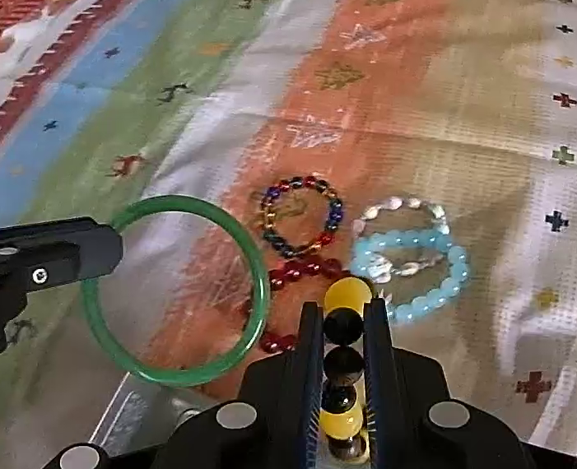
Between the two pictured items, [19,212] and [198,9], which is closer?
[19,212]

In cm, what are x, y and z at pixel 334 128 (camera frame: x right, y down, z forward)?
(3.5, -8.2, 38.7)

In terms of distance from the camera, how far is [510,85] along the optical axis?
0.369m

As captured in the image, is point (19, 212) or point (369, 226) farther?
point (19, 212)

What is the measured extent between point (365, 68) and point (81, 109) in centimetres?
28.1

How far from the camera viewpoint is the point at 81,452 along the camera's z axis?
0.071m

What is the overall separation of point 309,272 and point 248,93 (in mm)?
189

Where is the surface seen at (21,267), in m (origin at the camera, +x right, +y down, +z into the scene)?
(-0.080, 0.011, 0.136)

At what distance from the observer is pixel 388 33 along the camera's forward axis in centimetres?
44.1

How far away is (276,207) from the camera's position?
356 mm

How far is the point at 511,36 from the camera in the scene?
0.404m

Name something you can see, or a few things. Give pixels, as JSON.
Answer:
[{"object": "yellow-black bead bracelet", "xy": [342, 360]}]

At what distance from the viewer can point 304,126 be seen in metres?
0.396

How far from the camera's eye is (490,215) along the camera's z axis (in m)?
0.312

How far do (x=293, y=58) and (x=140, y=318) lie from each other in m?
0.271

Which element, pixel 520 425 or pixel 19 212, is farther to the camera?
pixel 19 212

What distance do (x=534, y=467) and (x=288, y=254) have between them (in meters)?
0.267

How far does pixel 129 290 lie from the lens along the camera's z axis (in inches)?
13.27
